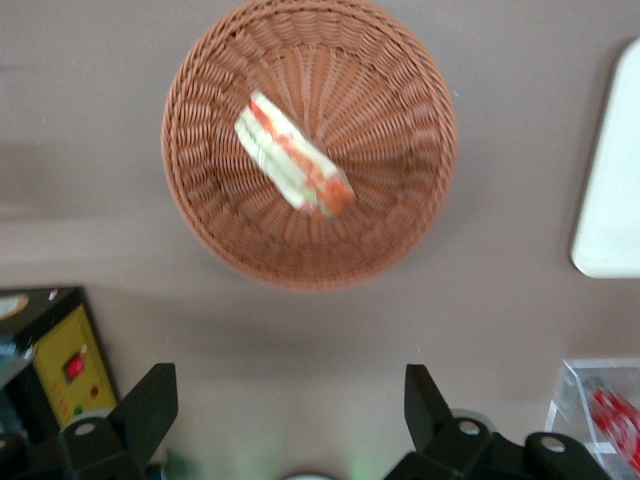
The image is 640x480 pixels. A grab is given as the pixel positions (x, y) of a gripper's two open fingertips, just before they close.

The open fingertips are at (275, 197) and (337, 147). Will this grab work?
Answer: Yes

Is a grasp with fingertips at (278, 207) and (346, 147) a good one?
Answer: Yes

